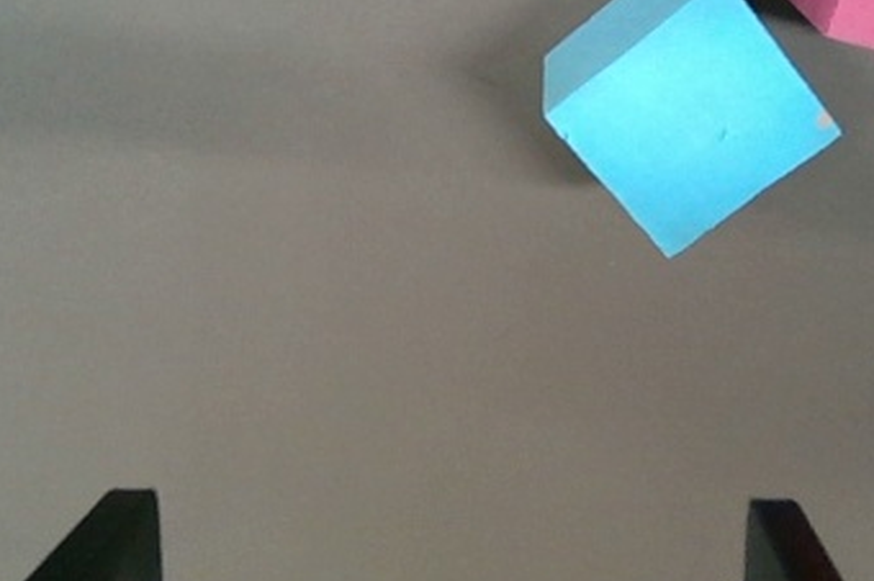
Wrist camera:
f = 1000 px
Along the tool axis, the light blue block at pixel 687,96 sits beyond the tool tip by 11.7 cm.
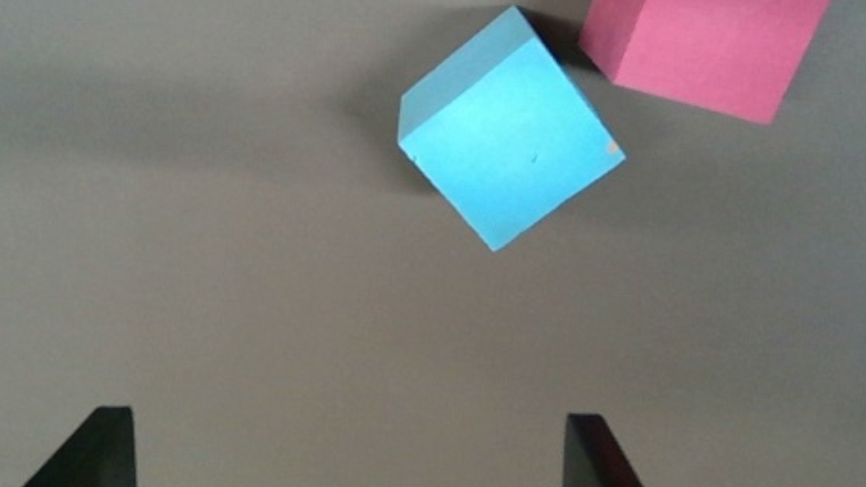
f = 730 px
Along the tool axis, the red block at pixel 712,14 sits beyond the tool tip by 8.8 cm.
